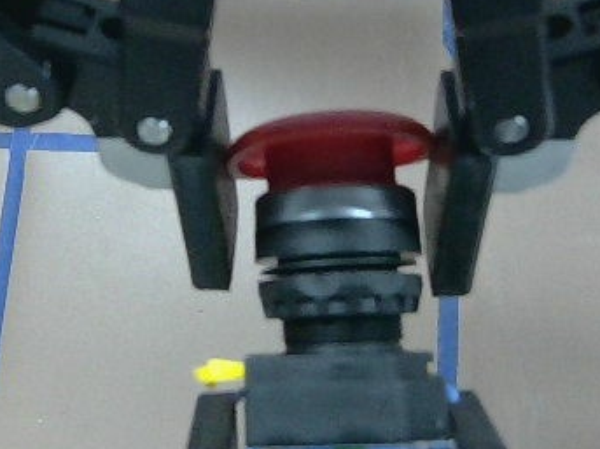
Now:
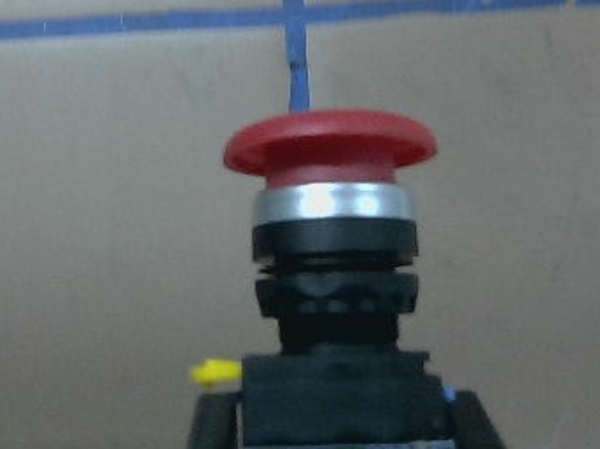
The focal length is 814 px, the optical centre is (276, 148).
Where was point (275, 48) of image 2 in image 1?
out of view
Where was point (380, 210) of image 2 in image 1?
moved
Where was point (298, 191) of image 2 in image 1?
moved
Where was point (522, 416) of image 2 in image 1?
out of view
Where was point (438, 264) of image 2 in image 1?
out of view
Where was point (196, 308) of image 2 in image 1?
out of view
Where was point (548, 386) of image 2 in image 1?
out of view
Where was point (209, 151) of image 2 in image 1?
out of view
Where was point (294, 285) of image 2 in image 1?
moved
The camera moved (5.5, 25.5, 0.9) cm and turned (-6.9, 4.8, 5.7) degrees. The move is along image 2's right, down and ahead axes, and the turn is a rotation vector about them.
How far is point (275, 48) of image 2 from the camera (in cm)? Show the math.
Same point in image 1: out of view, so can't triangulate
Estimated depth ≈ 39.3 cm
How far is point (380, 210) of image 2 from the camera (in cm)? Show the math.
Same point in image 1: it moved, so can't triangulate
Estimated depth ≈ 13.8 cm
